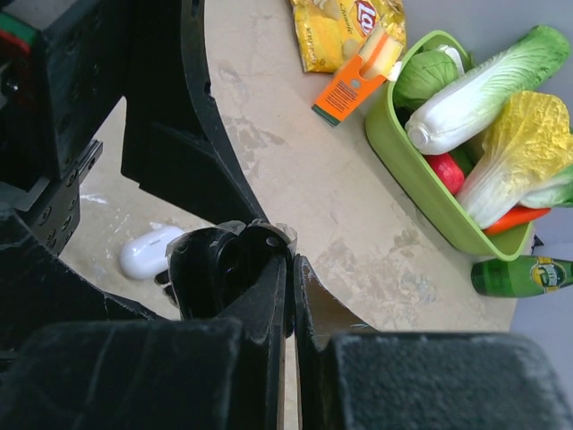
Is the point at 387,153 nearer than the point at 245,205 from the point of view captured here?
No

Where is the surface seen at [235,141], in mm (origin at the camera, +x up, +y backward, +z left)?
(96, -430, 70)

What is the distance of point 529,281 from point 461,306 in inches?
4.25

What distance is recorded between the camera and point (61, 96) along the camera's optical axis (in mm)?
82

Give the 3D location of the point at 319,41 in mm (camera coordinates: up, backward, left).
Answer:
(260, -509, -37)

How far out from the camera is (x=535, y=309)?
0.687 m

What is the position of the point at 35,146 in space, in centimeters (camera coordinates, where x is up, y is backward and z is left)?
(1.9, -9.0, 6.7)

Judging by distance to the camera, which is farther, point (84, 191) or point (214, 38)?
point (214, 38)

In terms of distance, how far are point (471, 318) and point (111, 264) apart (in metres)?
0.553

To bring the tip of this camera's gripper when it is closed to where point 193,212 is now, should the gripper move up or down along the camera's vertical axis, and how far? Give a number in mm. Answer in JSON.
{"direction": "up", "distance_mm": 22}

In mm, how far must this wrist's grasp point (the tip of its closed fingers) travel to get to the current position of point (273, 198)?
296

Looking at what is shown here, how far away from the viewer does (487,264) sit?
0.597m

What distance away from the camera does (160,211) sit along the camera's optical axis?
36.7 cm

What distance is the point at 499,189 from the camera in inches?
19.54

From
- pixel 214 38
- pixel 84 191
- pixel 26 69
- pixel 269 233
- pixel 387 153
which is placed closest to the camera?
pixel 26 69

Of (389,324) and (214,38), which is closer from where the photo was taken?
(214,38)

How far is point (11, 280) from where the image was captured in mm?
64

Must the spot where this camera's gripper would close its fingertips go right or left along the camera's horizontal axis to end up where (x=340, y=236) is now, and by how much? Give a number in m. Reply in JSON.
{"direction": "right", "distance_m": 0.066}

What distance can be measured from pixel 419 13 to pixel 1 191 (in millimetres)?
691

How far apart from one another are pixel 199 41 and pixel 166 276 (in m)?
0.276

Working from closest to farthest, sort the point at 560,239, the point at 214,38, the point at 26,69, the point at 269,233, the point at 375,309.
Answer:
1. the point at 26,69
2. the point at 269,233
3. the point at 214,38
4. the point at 375,309
5. the point at 560,239

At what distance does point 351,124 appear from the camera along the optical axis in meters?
0.539

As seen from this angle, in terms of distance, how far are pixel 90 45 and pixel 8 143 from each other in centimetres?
3.5

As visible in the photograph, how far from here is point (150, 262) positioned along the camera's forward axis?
33.0 cm

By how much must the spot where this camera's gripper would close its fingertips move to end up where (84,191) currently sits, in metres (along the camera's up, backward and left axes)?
(0.046, -0.184, 0.198)

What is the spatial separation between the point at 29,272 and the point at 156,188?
98mm

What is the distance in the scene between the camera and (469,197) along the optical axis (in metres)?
0.516
